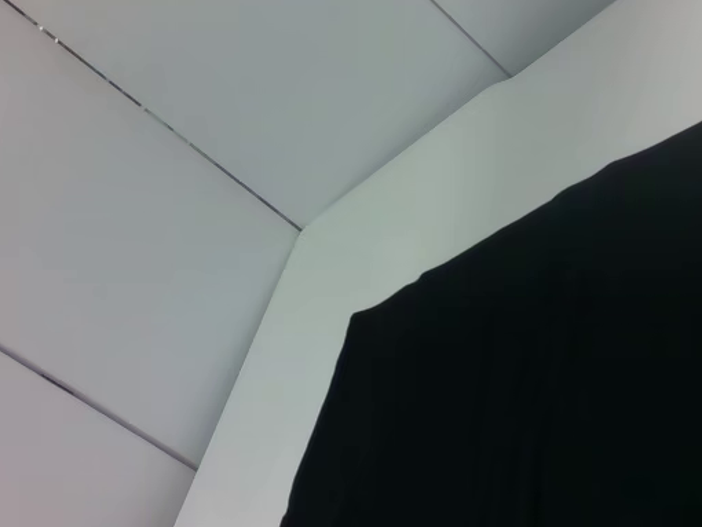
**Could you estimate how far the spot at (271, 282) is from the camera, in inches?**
roughly 49.2 inches

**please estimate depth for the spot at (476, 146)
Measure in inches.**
roughly 36.7 inches

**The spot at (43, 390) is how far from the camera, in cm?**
roughly 99.0 centimetres

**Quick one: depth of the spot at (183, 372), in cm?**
roughly 110.9 centimetres

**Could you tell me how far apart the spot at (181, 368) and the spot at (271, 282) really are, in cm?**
roughly 20.8 centimetres

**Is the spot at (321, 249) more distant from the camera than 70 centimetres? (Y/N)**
Y

